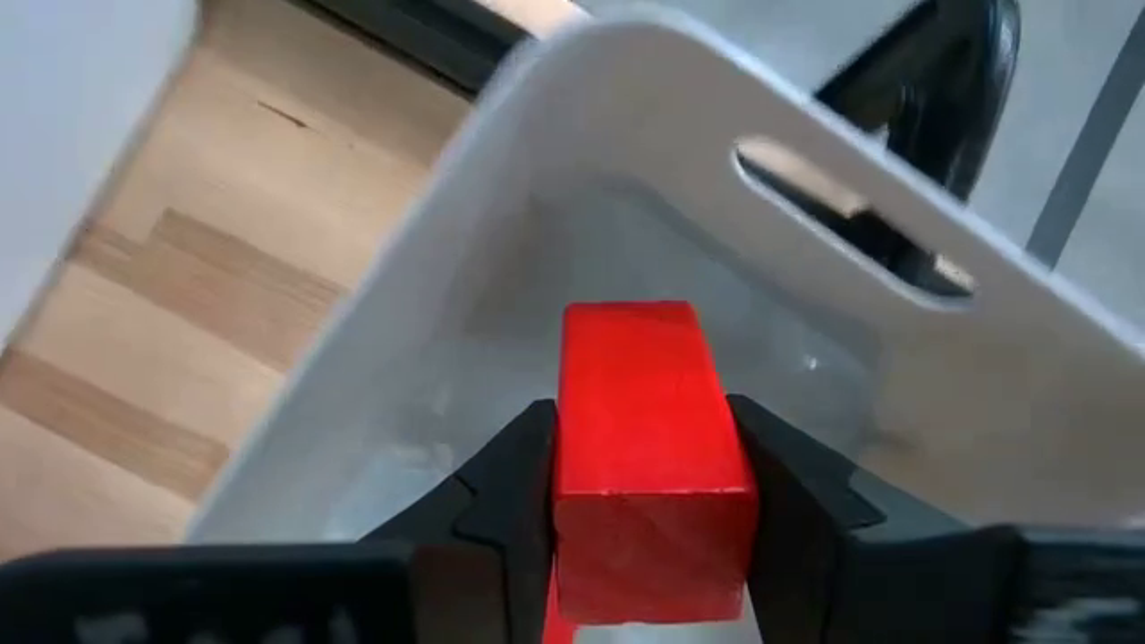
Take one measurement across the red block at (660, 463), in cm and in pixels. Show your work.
Physical size: about 2.8 cm
Edge pixels: (555, 463), (746, 463)
Apparent size = 746 - 555 = 191 px
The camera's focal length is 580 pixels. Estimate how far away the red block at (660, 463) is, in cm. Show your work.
Depth = focal length * physical size / apparent size = 580 * 2.8 / 191 = 8.5 cm
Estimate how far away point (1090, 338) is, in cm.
10.5
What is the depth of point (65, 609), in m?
0.037
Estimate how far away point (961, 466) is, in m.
0.147
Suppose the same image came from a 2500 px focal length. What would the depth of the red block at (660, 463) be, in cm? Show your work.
Depth = focal length * physical size / apparent size = 2500 * 2.8 / 191 = 36.6 cm
